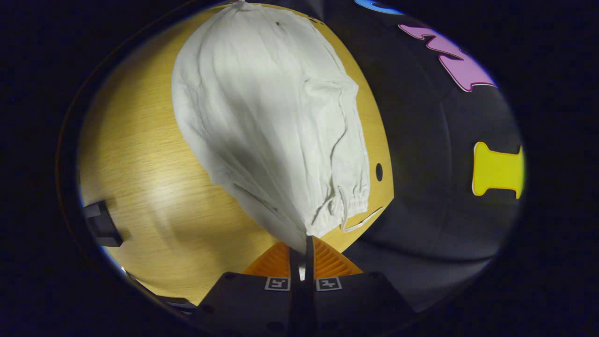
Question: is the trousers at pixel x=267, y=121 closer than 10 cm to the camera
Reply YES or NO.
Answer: NO

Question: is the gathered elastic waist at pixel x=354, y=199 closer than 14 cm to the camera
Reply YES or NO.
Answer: NO

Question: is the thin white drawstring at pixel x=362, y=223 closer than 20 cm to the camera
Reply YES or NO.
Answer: NO

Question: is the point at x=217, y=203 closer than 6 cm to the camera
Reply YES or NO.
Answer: NO

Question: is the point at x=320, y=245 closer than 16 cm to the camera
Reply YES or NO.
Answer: YES

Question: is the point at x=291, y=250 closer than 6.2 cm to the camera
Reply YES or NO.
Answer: NO

